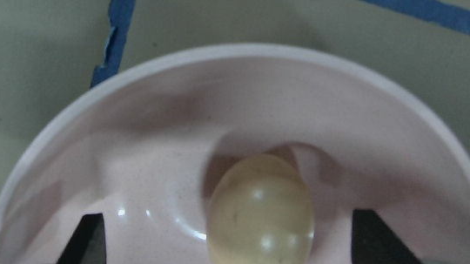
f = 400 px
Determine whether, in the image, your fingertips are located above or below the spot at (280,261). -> The fingertips appear above the spot at (280,261) in the image.
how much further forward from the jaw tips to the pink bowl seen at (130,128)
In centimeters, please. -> Around 0.6 cm forward.
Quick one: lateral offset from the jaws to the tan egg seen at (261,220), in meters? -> Best guess: 0.013 m right.
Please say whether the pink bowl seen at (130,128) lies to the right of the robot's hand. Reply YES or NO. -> NO
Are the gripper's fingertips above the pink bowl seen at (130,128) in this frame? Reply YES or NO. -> NO.
